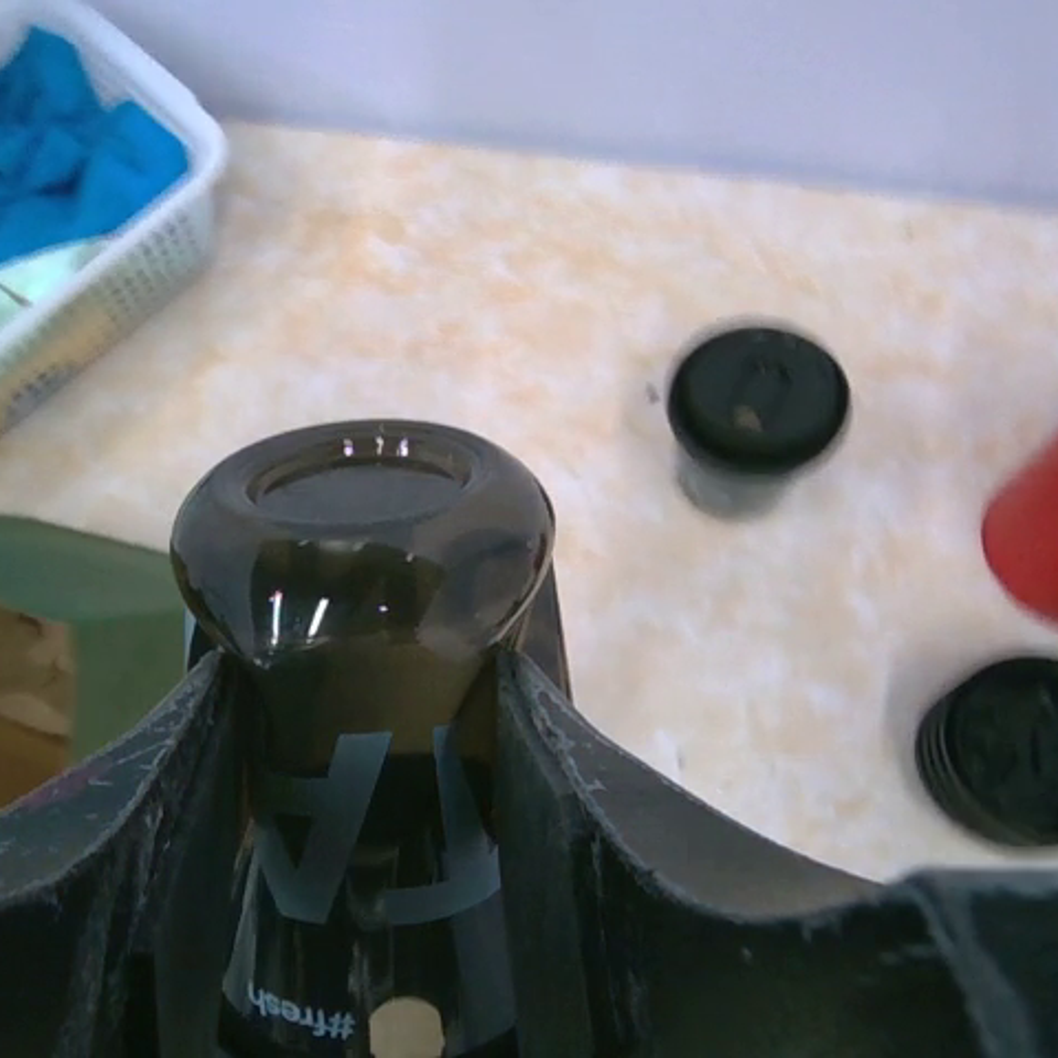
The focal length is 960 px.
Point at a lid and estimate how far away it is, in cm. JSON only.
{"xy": [1039, 748], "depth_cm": 44.9}
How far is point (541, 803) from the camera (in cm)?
9.3
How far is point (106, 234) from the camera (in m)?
0.618
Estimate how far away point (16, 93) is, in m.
0.691
